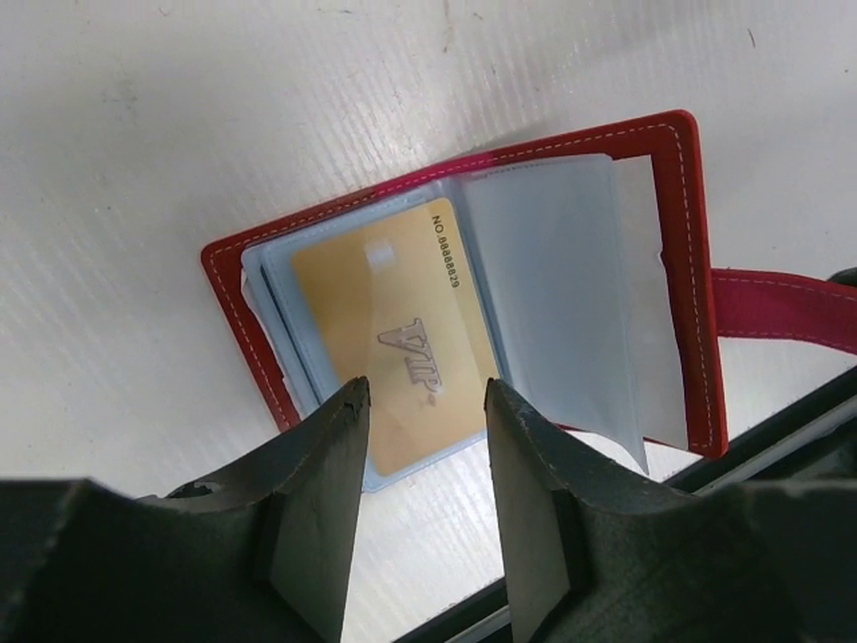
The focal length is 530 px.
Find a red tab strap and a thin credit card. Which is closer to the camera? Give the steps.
Red tab strap: at (757, 304), depth ≈ 13.4 cm
Thin credit card: at (388, 288), depth ≈ 17.0 cm
Compare the depths: 13.4 < 17.0
Answer: red tab strap
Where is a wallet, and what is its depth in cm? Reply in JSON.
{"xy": [542, 264], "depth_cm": 16.2}
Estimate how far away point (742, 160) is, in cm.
20.5
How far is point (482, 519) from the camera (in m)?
0.221
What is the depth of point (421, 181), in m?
0.172
